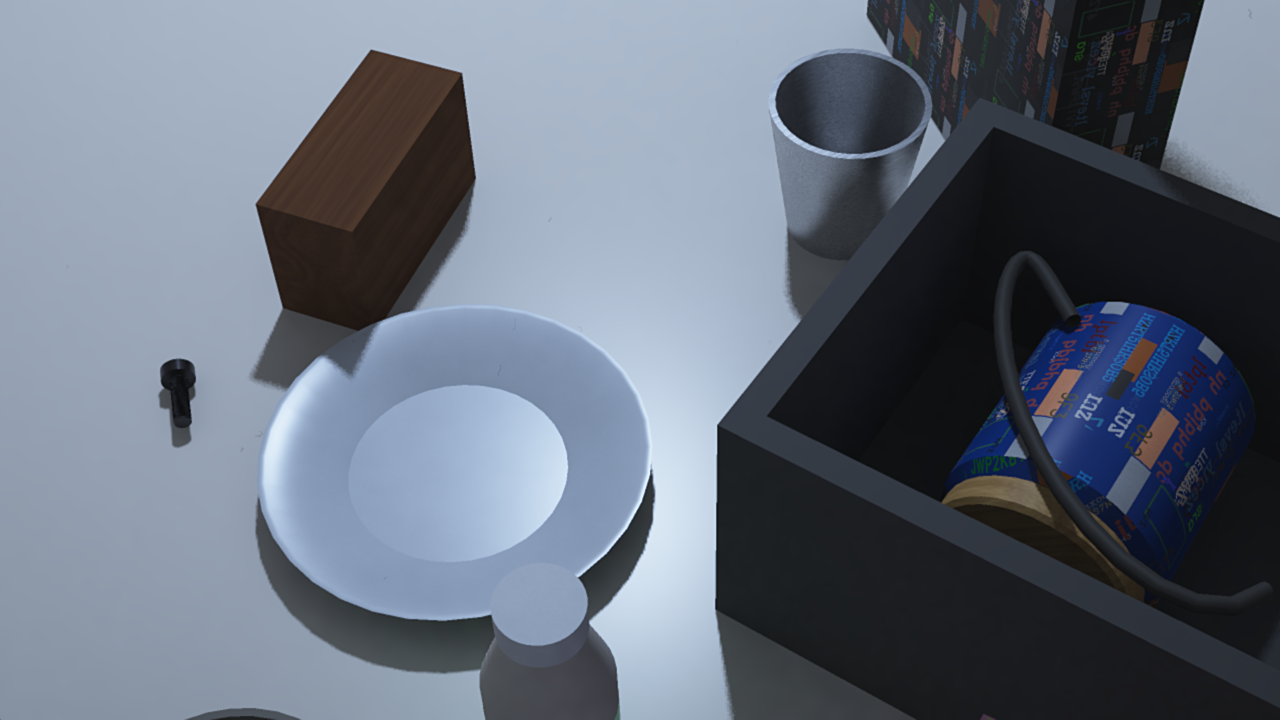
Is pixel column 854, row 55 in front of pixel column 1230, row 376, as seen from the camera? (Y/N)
N

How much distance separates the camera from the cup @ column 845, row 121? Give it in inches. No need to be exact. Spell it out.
Thirty-four inches

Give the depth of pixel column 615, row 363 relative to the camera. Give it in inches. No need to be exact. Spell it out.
Thirty-one inches

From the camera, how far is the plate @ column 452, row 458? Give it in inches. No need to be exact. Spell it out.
Thirty-one inches

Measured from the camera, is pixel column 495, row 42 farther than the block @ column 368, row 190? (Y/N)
Y

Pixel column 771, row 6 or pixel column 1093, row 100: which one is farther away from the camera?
Pixel column 771, row 6

